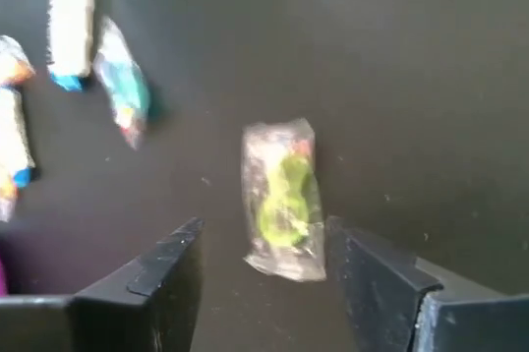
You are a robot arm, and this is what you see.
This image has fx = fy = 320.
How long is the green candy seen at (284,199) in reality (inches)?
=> About 3.0 inches
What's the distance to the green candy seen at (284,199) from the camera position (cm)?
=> About 15.2 centimeters
